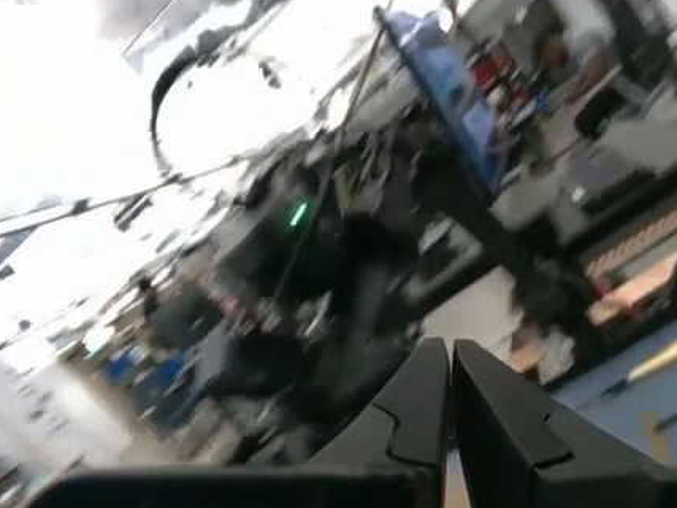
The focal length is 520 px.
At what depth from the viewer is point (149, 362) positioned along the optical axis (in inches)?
210.48

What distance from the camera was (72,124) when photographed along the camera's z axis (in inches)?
150.12

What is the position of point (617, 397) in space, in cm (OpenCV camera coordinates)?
(35.2, 18.1, 60.3)

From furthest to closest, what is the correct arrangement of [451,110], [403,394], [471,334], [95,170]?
1. [95,170]
2. [471,334]
3. [451,110]
4. [403,394]

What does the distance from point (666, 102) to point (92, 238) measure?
4907mm

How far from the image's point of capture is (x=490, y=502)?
7.3 centimetres

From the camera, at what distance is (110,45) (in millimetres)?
3766

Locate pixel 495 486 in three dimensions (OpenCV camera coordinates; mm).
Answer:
(23, 33, 71)

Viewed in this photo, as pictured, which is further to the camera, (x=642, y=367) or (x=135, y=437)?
(x=135, y=437)

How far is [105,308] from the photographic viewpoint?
5.306m

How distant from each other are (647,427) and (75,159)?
4.142 meters

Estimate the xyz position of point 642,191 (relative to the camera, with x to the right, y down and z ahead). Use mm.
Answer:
(599, -124, 945)

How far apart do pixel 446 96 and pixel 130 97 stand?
11.961 ft

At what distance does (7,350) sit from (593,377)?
18.266 feet

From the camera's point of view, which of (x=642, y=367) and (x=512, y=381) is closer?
(x=512, y=381)

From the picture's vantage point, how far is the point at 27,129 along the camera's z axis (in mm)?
3589

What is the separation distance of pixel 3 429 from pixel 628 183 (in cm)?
559.3

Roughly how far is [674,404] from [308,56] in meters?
4.404

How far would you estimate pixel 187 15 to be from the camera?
3864mm

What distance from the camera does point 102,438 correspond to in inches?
209.88

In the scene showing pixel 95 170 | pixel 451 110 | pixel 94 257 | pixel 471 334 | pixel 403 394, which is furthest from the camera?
pixel 94 257

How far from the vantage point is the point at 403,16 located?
1.014m

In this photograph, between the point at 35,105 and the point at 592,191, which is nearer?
the point at 592,191
